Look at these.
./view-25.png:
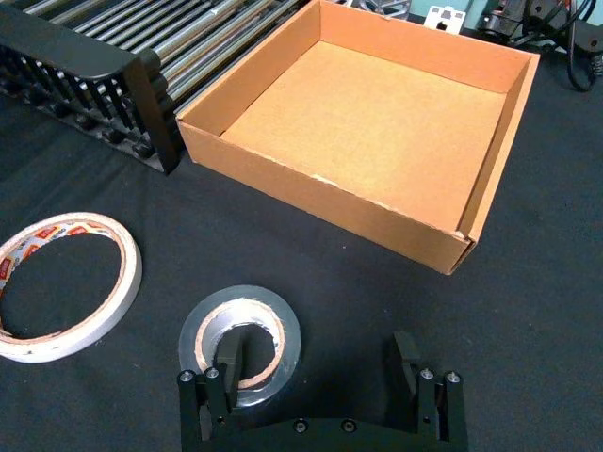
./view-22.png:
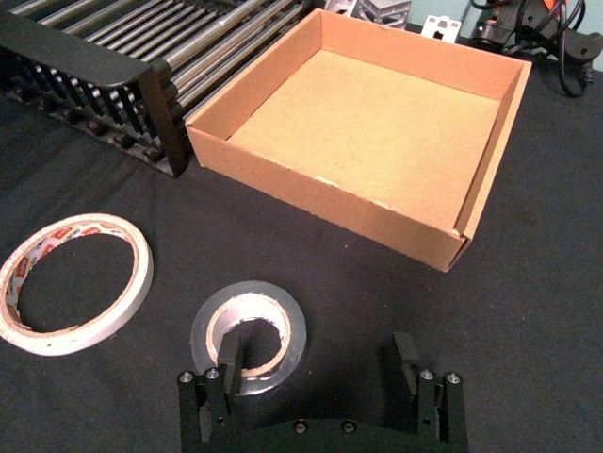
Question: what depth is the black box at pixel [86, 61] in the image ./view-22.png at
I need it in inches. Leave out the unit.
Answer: 8.7

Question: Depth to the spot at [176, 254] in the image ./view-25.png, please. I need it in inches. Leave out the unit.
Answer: 9.2

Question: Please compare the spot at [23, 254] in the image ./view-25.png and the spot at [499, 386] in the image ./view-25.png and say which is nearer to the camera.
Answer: spot at [499, 386] in the image ./view-25.png

